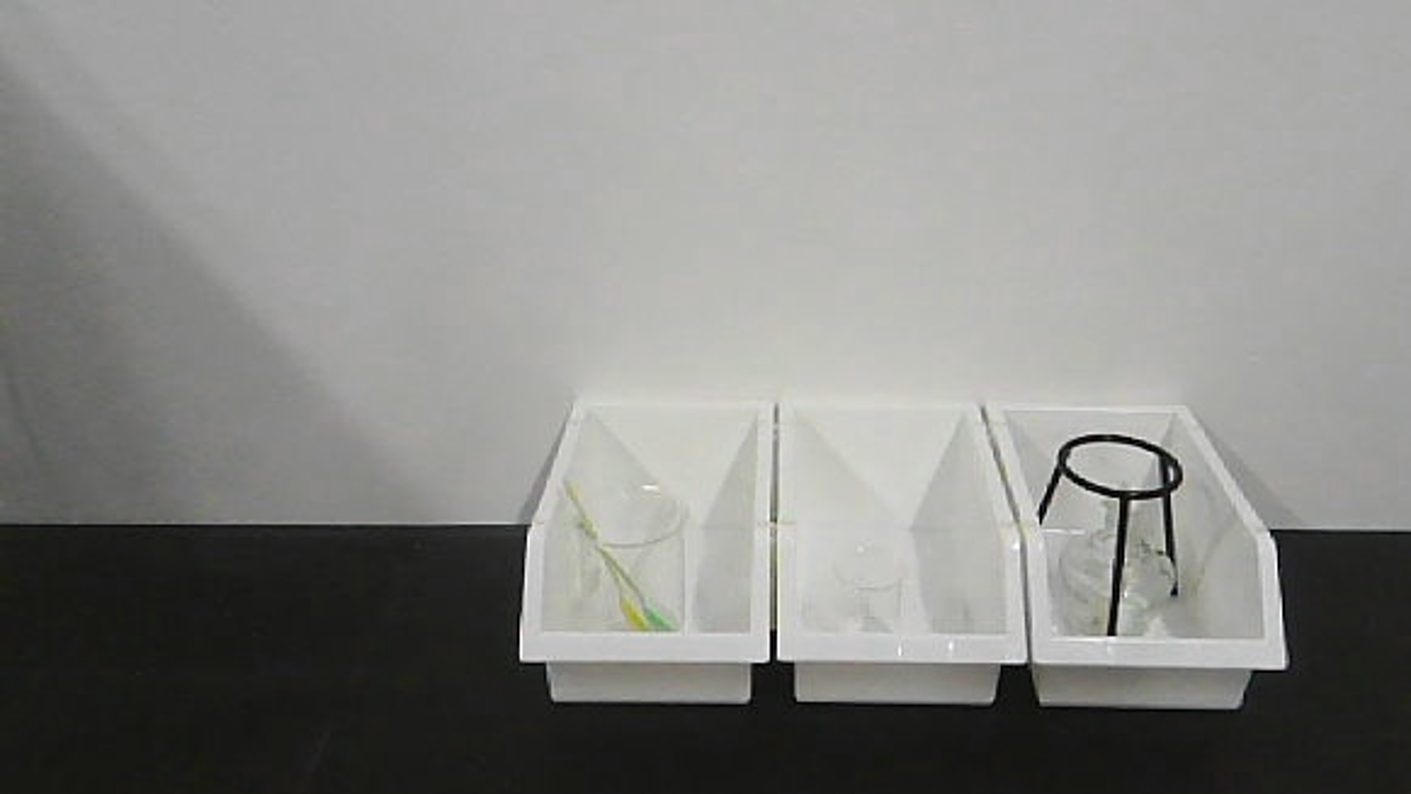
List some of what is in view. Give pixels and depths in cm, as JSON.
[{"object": "small clear glass beaker", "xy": [865, 591], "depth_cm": 86.7}]
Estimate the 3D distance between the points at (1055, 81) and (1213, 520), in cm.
32.3
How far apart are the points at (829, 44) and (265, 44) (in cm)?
38.5
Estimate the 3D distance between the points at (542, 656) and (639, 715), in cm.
7.9
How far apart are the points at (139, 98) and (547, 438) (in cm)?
37.1
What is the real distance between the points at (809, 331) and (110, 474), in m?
0.57
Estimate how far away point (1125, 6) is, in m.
0.80
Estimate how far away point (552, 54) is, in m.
0.81
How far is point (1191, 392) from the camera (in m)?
0.92
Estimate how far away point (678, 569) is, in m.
0.89
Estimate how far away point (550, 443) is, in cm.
93.6
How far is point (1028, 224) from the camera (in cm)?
86.0
